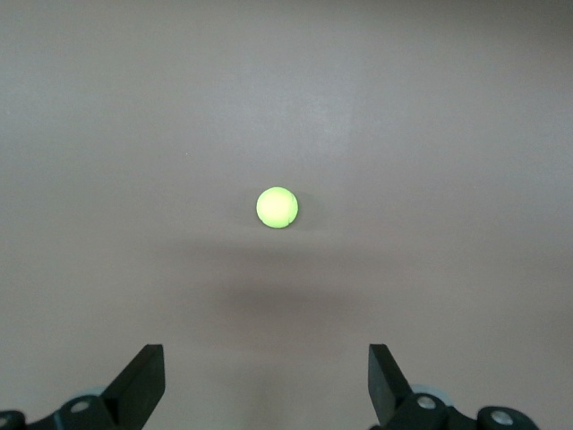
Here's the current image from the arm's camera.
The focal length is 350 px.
depth from camera for the ball seen at (x=277, y=206)
In cm, please.
About 54.1 centimeters
Let me know the depth of point (x=449, y=230). In cm, please.
About 59.0 centimeters
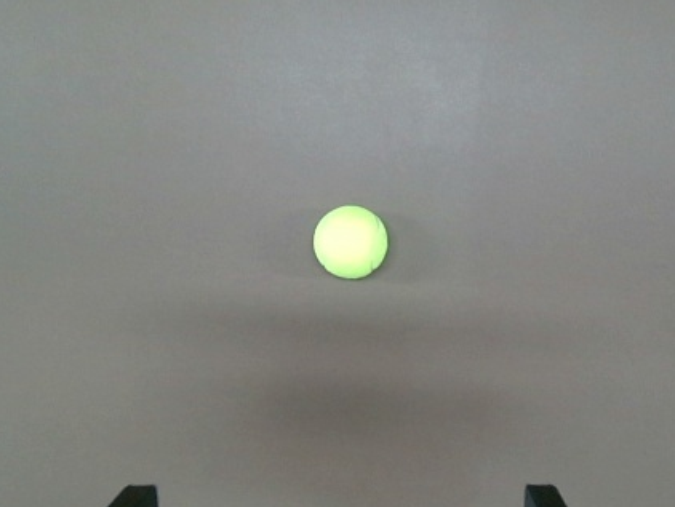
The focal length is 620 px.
depth from camera for the tennis ball seen at (x=349, y=243)
In cm, please.
About 54.2 centimeters
Let me know the depth of point (x=525, y=106). In cm, please.
About 56.2 centimeters
